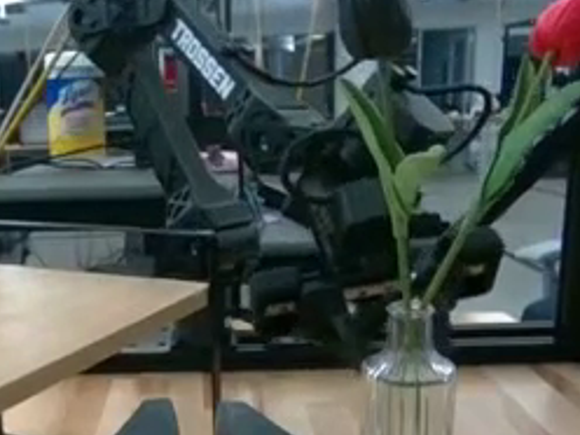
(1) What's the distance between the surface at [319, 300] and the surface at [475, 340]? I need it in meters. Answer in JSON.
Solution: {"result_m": 0.307}
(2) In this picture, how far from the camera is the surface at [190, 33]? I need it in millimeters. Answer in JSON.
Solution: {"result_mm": 712}
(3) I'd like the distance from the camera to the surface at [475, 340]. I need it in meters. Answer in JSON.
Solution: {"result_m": 0.832}
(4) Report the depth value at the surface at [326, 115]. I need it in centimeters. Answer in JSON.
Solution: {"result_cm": 66.9}
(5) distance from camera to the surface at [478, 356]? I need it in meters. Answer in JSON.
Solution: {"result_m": 0.822}
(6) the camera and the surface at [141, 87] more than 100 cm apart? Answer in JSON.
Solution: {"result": false}
